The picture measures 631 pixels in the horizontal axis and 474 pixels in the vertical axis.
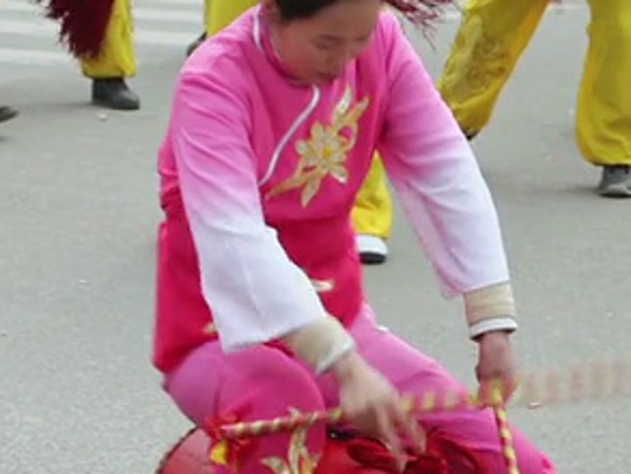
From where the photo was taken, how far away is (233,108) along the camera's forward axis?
17.7 ft

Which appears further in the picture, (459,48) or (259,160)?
(459,48)

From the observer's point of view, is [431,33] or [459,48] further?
[459,48]

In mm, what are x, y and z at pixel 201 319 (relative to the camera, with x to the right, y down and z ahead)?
(-159, 116, 5604)

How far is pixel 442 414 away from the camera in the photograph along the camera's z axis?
5.54m

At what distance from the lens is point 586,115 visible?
35.8 ft

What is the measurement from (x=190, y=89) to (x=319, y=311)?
17.1 inches

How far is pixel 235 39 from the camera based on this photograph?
552 cm

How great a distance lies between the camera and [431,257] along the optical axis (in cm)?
574

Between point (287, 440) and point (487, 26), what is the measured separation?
576 centimetres

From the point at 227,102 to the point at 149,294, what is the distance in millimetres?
3891

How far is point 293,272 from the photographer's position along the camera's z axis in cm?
517

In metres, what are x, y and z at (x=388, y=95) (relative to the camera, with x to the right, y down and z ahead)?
(0.10, -0.20, 5.70)

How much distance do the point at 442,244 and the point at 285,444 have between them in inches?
22.8

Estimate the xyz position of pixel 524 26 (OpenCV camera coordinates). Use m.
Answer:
(0.56, -0.57, 10.89)

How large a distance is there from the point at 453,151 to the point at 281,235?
0.28 metres

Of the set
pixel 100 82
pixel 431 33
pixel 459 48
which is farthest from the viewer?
pixel 100 82

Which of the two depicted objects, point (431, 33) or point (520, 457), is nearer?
point (520, 457)

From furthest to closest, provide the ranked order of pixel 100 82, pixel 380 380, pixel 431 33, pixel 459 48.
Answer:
pixel 100 82 → pixel 459 48 → pixel 431 33 → pixel 380 380

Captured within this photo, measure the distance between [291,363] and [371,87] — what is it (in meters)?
0.51

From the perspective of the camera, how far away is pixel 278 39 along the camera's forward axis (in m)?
5.43

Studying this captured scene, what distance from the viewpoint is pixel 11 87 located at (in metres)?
14.1

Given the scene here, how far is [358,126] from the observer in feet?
18.5
